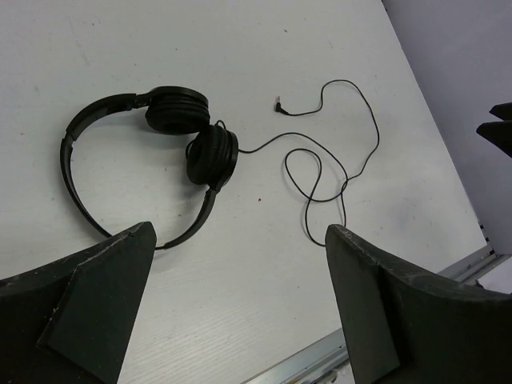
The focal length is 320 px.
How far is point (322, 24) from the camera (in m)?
0.617
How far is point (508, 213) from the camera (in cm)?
70.1
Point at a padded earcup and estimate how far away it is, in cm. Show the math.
Position in the image: (209, 154)
Edge pixels: (205, 183), (210, 126)
Apparent size = √((210 - 205)² + (183 - 126)²) = 57 px
Real size ≈ 6.1 cm
Distance from the camera = focal length × real size / apparent size = 320 × 6.1 / 57 = 34.2 cm
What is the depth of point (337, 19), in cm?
65.2
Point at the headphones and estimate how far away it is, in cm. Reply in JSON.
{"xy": [177, 111], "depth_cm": 32.3}
